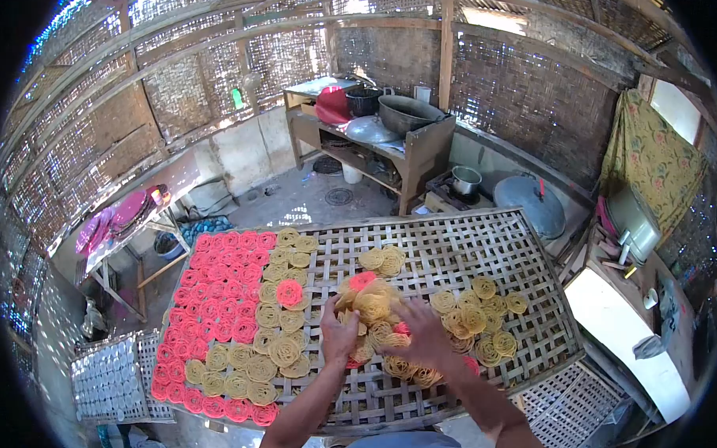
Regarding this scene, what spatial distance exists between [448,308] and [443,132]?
1133mm

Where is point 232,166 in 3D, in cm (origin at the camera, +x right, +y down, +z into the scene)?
(-118.3, -53.6, 201.7)

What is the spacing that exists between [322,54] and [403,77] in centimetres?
89.2

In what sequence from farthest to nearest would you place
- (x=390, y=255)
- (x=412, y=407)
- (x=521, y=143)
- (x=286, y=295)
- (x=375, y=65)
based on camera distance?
(x=375, y=65) > (x=521, y=143) > (x=390, y=255) > (x=286, y=295) > (x=412, y=407)

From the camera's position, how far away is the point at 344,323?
0.446m

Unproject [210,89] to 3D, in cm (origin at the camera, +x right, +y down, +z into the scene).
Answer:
(-119.0, -106.8, 145.3)

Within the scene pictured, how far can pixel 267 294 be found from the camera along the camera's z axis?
57.9cm

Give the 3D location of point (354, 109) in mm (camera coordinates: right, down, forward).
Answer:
(-28, -837, 1635)

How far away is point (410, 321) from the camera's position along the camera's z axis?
0.418m

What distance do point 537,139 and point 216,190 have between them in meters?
2.530

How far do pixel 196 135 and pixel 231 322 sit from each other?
1852 mm

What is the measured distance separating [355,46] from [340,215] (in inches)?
59.77

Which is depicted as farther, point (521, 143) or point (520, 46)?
point (521, 143)

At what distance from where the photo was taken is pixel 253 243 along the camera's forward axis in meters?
0.697

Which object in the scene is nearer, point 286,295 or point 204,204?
point 286,295

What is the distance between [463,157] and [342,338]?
1491 mm

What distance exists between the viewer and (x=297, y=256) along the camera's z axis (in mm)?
660

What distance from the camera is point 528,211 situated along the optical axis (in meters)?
0.891

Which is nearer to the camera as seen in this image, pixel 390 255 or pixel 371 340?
pixel 371 340

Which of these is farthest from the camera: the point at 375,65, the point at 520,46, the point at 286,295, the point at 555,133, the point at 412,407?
the point at 375,65

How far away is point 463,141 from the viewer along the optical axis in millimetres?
1500

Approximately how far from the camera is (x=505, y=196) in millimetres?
983

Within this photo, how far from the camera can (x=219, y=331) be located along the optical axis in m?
0.489
